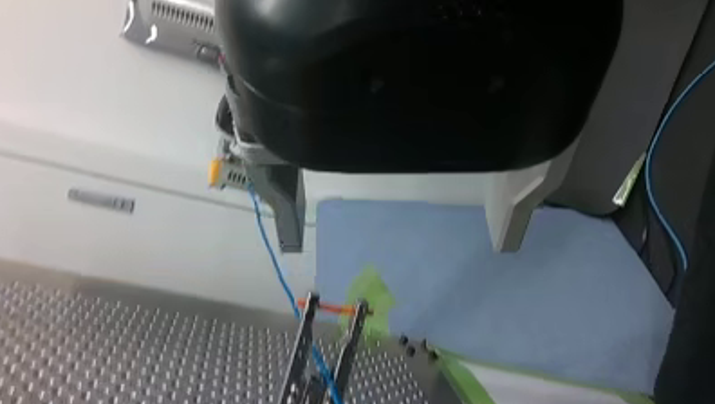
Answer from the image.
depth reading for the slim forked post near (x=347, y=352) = 266 mm.
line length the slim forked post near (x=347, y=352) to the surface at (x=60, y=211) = 938 mm.
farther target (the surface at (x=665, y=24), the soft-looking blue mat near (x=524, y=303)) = The surface at (x=665, y=24).
